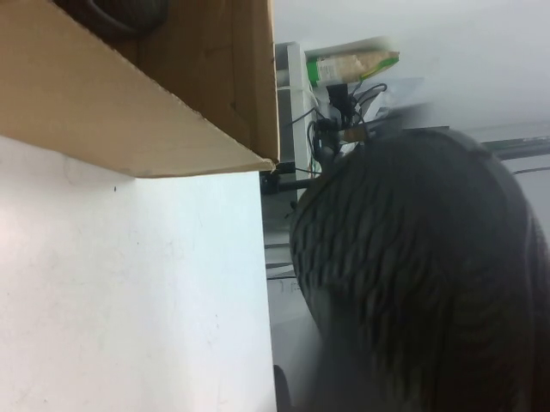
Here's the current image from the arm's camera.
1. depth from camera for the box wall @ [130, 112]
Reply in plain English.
From the lens, the box wall @ [130, 112] is about 260 millimetres away.
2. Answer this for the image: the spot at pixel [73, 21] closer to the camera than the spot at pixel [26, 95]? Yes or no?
Yes
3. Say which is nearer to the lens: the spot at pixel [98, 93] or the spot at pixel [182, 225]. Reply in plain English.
Comparing the spot at pixel [98, 93] and the spot at pixel [182, 225], the smaller distance from the camera belongs to the spot at pixel [98, 93].
